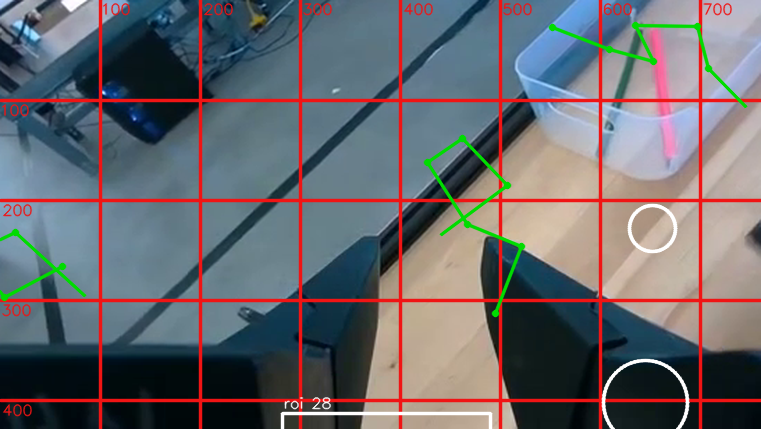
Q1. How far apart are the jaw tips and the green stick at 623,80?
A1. Approximately 397 millimetres.

